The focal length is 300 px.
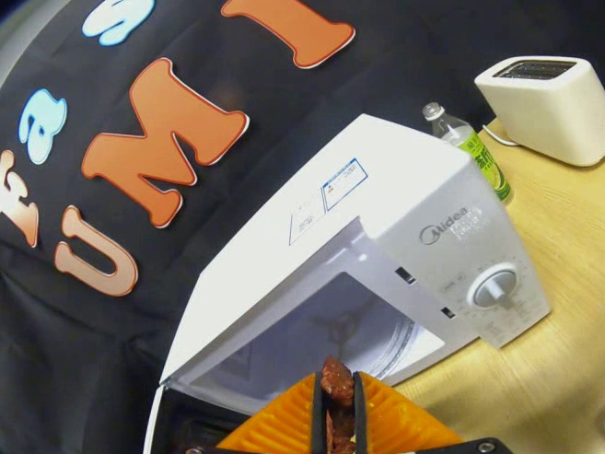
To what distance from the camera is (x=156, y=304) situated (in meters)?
0.724

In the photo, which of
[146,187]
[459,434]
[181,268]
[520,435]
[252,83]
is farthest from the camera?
[181,268]

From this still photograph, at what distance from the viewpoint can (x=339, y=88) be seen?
20.28 inches

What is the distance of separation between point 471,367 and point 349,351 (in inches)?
6.63

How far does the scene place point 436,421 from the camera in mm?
78

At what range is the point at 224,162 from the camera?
0.582 meters

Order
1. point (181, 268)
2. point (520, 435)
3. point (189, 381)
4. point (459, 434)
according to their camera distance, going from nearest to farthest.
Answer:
point (520, 435) → point (459, 434) → point (189, 381) → point (181, 268)

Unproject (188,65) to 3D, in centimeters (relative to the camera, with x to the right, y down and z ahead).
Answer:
(-23.8, -36.8, 47.4)

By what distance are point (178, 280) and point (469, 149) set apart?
71.2 cm

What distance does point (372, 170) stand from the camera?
0.215 m

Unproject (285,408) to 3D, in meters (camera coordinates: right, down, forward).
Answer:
(-0.009, 0.084, 0.100)

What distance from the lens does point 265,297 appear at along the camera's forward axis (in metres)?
0.213

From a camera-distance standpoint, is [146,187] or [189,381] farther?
[146,187]

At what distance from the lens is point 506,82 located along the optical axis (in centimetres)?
29.2

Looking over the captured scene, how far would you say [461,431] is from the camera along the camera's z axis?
7.98 inches

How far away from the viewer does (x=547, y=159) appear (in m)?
0.341

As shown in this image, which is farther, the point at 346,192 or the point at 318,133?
the point at 318,133

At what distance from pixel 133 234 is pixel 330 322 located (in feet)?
1.704

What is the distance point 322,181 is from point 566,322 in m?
0.312

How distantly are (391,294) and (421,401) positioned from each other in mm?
191

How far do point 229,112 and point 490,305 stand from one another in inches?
21.94

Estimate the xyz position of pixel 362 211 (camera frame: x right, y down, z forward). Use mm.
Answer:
(37, -11, 182)
